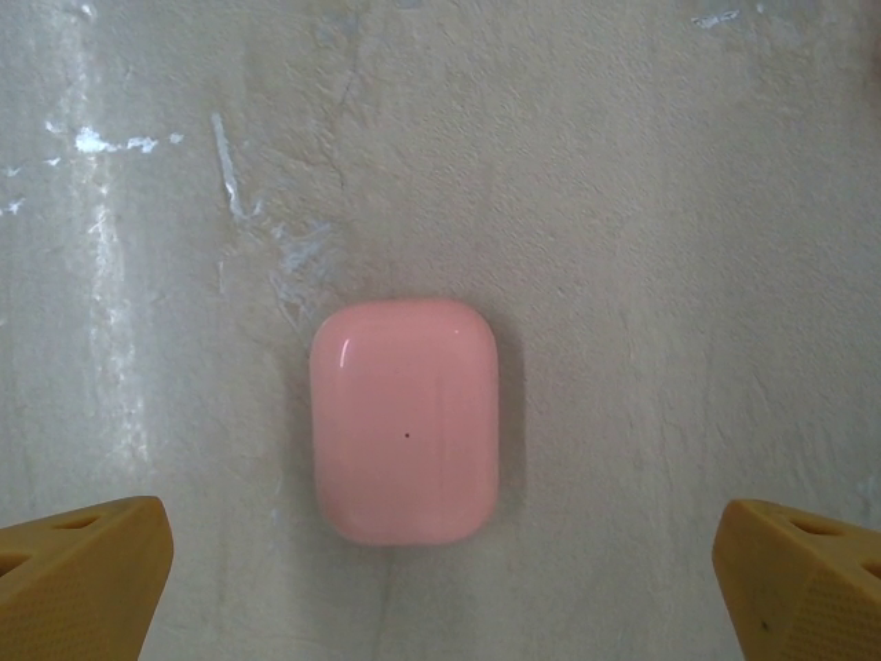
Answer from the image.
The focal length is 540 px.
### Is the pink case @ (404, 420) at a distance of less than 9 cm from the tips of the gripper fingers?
Yes.

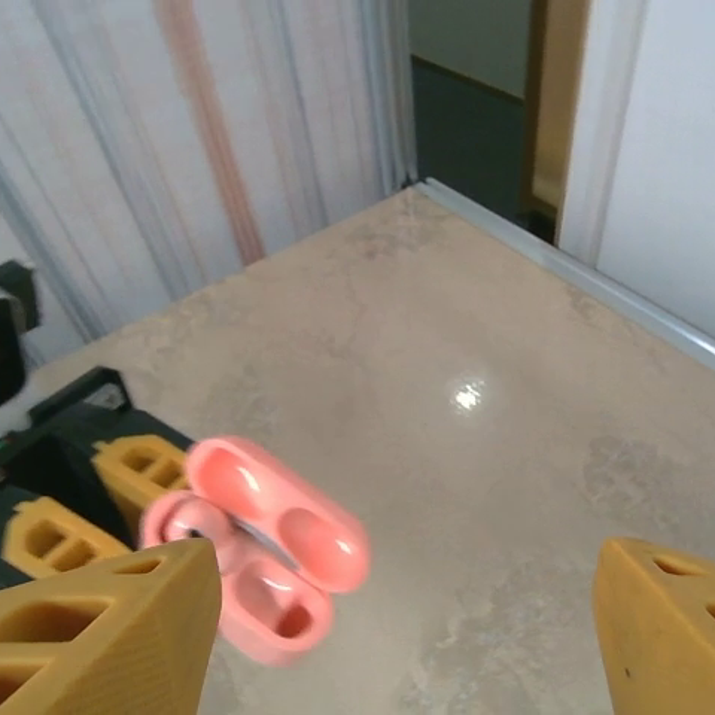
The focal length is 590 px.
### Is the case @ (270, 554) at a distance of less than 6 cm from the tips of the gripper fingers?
No.

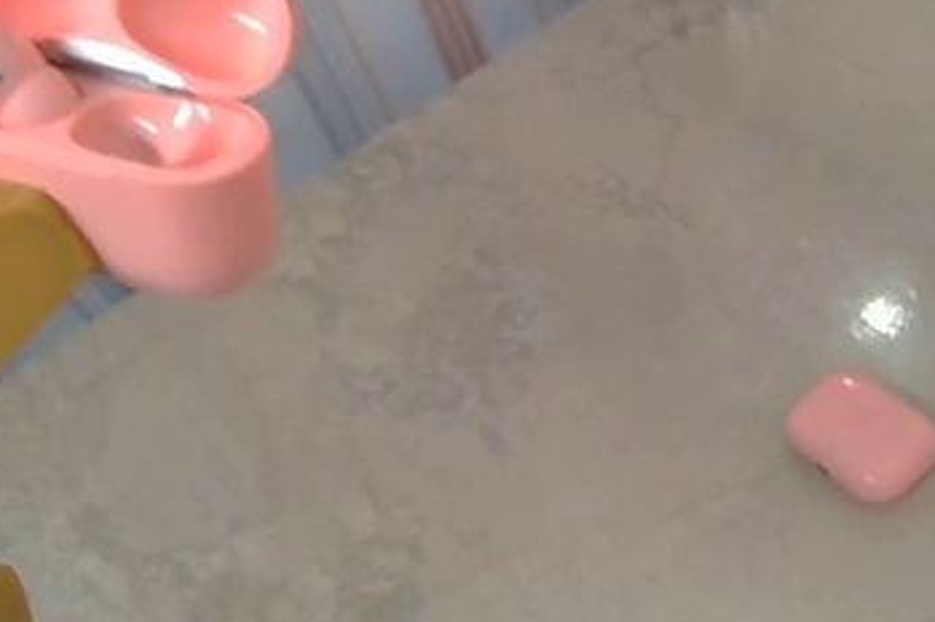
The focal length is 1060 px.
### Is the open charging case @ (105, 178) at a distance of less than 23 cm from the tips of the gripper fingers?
Yes.

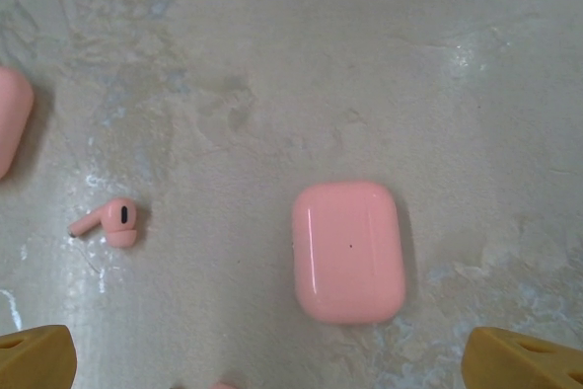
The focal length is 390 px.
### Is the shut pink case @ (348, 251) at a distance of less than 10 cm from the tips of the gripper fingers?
Yes.

